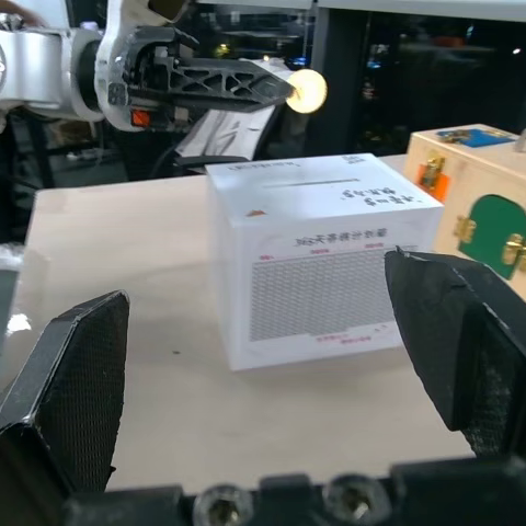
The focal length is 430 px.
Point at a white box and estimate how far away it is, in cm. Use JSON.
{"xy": [326, 258], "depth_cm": 32.1}
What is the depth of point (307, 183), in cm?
36.0
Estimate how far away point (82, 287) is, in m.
0.46
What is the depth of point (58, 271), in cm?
48.4
